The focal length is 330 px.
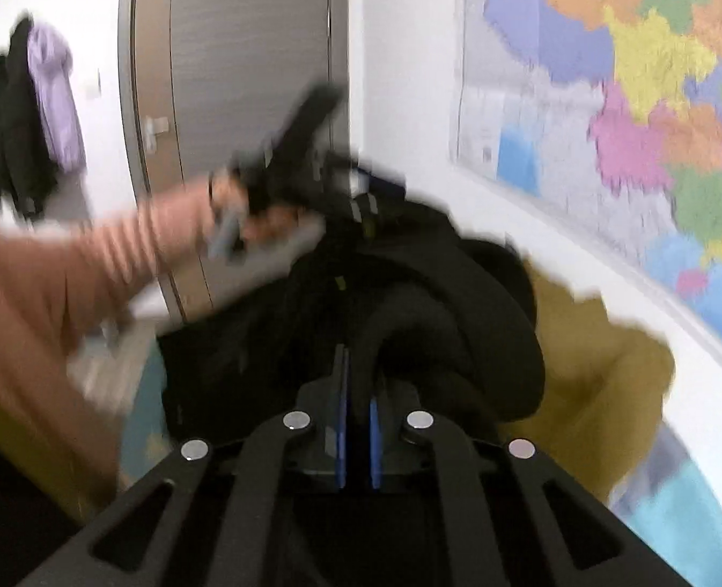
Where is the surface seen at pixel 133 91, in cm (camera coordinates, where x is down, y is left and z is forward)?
(-85.4, 98.3, 97.4)

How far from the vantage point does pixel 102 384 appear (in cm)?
114.3

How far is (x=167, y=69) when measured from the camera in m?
0.98

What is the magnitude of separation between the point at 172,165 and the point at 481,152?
4.242ft

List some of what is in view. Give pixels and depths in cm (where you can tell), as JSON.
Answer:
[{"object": "black garment", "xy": [433, 313]}, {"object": "grey door", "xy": [245, 61], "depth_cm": 105.6}, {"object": "olive garment", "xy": [594, 356]}]

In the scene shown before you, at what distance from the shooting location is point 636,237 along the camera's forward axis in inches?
11.72

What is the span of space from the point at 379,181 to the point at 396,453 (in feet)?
0.93

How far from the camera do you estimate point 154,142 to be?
1.15 meters

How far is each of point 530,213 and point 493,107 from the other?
220 millimetres

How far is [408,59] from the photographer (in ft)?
2.50

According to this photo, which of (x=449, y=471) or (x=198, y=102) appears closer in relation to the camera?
(x=449, y=471)

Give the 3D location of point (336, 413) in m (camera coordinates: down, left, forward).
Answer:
(0.032, 0.006, 0.084)

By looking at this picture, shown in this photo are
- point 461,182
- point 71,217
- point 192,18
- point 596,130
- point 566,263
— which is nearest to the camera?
point 596,130

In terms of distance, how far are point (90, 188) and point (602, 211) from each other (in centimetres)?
188.2

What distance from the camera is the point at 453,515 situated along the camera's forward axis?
0.05 meters

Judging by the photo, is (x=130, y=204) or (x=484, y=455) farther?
(x=130, y=204)

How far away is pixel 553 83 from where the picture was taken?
14.27 inches

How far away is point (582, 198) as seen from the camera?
0.38 m
